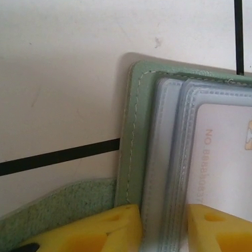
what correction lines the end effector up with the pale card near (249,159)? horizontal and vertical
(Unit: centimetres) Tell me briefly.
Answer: Just 3.3 cm right and 1.4 cm up.
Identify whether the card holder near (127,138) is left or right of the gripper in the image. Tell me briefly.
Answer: Left for the card holder near (127,138).
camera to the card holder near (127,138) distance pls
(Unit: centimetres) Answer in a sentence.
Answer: The card holder near (127,138) sits about 8.7 cm away.
